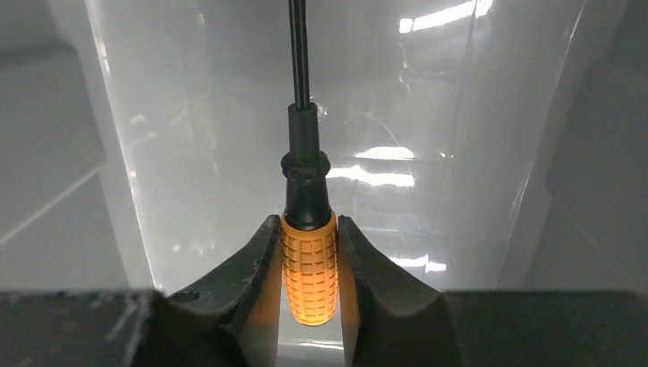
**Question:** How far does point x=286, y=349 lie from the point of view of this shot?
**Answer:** 306 millimeters

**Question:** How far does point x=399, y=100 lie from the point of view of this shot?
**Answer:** 209 millimeters

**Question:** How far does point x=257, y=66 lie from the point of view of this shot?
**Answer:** 206 millimeters

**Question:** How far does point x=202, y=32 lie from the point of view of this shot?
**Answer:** 199 millimeters

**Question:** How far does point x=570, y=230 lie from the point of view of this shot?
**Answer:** 193 millimeters

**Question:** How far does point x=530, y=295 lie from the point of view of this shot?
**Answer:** 35 millimeters

